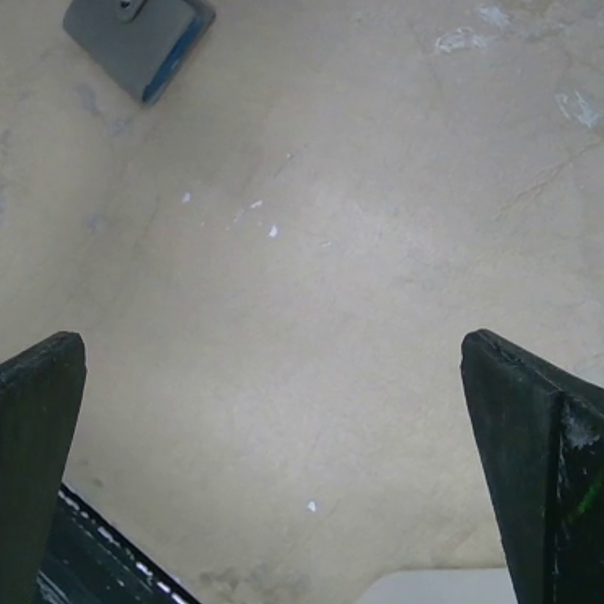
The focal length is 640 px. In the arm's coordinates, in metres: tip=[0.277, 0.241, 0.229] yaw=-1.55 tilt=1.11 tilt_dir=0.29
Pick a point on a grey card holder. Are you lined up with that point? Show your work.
Grey card holder: pixel (133, 15)
Spot straight below the gripper: (465, 356)
Error right in the image ≈ -0.204 m
Error up in the image ≈ 0.233 m
Image right, in the arm's axes = (cos(yaw), sin(yaw)) = (cos(-1.55), sin(-1.55)) = (0.021, -1.000)
Image up, in the arm's axes = (-sin(yaw), cos(yaw)) = (1.000, 0.021)
Move = error right · image right + error up · image up = -0.204 · (0.021, -1.000) + 0.233 · (1.000, 0.021) = (0.229, 0.209) m
New position = tip + move = (0.277, 0.241) + (0.229, 0.209) = (0.506, 0.450) m
Length of the move = √(0.229² + 0.209²) = 0.310 m
Lined up (within 0.02 m)? 0.310 ≥ 0.02, so no
